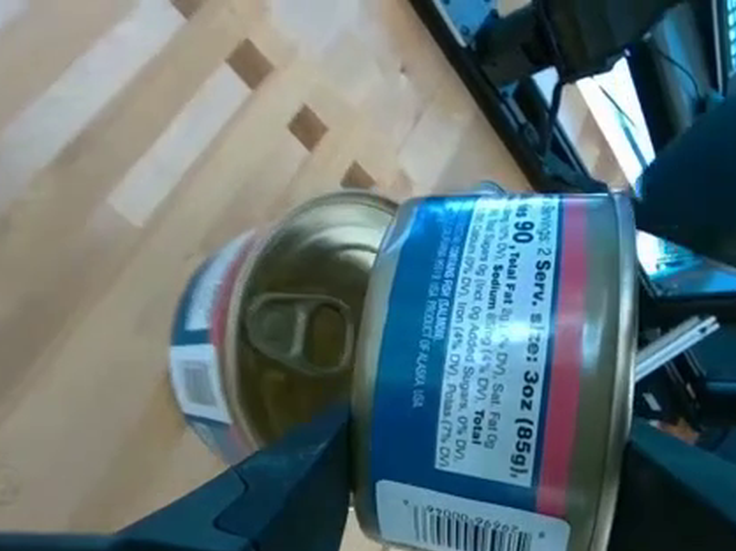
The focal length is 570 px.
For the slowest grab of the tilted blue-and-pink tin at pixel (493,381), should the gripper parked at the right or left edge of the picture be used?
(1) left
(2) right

1

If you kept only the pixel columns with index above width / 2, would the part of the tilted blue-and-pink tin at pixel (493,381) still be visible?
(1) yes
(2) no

1

